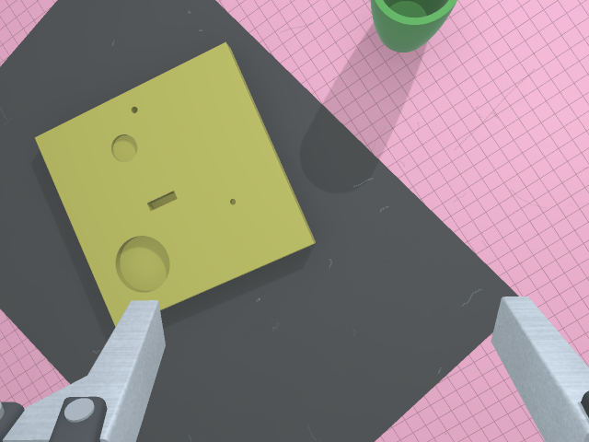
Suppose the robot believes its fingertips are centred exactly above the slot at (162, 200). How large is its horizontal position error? Approximately 5.2 inches
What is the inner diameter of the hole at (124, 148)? Approximately 0.8 inches
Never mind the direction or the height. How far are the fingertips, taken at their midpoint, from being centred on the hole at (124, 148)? Approximately 6.7 inches
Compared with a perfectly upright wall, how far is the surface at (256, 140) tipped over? Approximately 90 degrees
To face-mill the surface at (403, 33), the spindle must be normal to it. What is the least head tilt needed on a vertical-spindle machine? Approximately 88 degrees
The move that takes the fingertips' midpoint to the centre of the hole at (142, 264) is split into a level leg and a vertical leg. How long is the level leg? Approximately 5.7 inches
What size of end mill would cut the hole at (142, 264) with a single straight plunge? Approximately 1.6 inches
